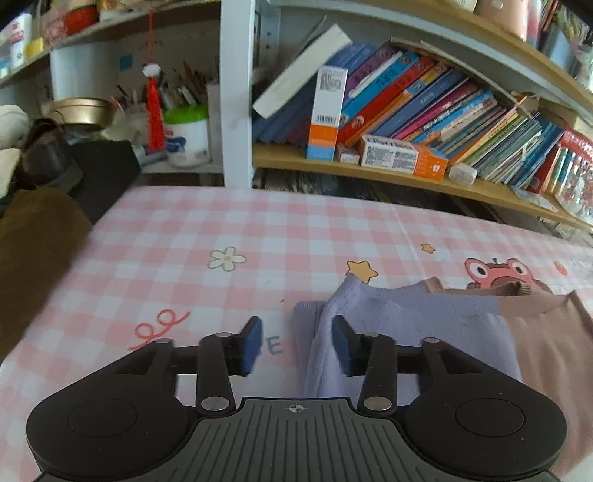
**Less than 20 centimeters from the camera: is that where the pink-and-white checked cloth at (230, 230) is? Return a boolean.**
false

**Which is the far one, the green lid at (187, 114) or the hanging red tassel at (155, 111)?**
the green lid

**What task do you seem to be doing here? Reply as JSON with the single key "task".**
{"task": "handling or folding cloth items on a table"}

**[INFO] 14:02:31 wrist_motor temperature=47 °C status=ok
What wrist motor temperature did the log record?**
47 °C

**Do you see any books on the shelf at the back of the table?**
Yes, a row of them.

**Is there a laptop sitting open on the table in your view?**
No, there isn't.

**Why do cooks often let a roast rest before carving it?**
Resting helps the meat hold on to its juices when it is cut.

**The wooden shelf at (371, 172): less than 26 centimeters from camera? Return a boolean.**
false

